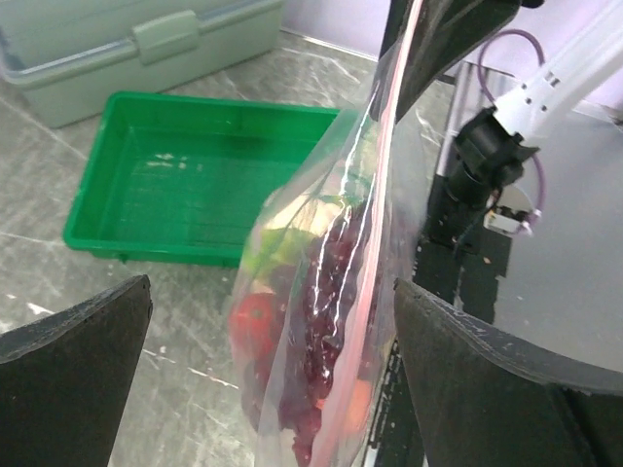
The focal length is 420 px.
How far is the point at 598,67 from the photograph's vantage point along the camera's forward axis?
0.432 m

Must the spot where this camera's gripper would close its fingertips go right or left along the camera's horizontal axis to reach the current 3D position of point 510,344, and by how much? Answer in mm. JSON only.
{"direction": "right", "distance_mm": 56}

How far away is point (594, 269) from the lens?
60.4 centimetres

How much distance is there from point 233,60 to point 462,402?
71.3 centimetres

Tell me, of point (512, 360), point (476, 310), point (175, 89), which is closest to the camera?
point (512, 360)

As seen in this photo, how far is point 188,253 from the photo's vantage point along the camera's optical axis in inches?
18.76

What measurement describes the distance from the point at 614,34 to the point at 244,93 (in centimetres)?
48.4

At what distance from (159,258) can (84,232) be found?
9.5 cm

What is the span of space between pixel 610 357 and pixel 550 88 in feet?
1.132

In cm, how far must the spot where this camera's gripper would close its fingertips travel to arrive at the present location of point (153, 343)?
39.2

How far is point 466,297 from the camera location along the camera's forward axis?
0.556 m

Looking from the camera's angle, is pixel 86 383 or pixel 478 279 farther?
pixel 478 279

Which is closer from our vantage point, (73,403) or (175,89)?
(73,403)

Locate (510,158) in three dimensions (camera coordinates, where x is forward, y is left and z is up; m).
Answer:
(0.505, -0.233, 0.088)

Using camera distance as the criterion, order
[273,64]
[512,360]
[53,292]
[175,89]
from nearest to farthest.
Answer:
[512,360]
[53,292]
[175,89]
[273,64]

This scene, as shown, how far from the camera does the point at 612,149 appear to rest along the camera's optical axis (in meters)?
0.720

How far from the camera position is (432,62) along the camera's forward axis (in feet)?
0.559

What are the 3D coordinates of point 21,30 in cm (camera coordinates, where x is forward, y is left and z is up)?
(47.8, 34.5, 24.2)

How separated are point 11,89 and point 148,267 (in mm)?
398

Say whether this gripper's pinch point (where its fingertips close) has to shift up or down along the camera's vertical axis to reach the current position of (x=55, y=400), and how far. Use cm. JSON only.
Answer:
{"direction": "down", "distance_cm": 1.7}

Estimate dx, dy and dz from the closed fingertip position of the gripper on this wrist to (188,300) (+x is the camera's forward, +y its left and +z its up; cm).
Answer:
(36.5, 13.9, -6.5)

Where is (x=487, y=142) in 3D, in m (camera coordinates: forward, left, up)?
(0.508, -0.207, 0.107)

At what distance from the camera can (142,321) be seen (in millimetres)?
140

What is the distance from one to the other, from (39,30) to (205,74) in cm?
25.4

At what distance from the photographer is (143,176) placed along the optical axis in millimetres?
589

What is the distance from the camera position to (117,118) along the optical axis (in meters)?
0.583

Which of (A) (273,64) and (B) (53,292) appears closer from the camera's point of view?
(B) (53,292)
